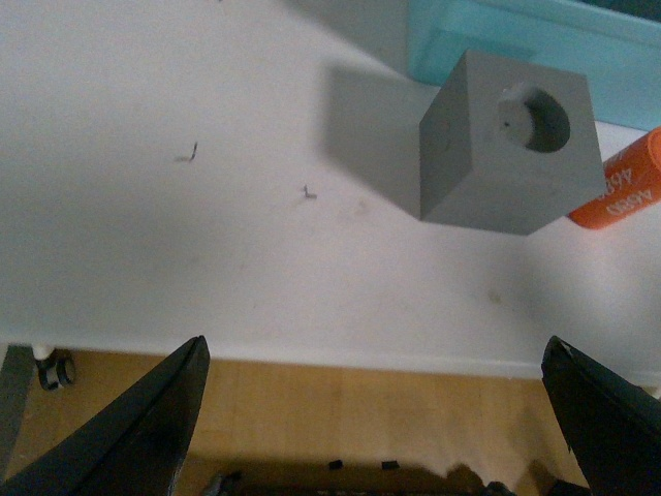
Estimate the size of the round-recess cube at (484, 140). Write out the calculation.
Real size: about 12.7 cm
Endpoints: (419, 131), (600, 157)
Apparent size = sqrt((600 - 419)^2 + (157 - 131)^2) = 183 px
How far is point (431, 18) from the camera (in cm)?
29.8
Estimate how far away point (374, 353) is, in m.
0.27
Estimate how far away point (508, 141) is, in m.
0.25
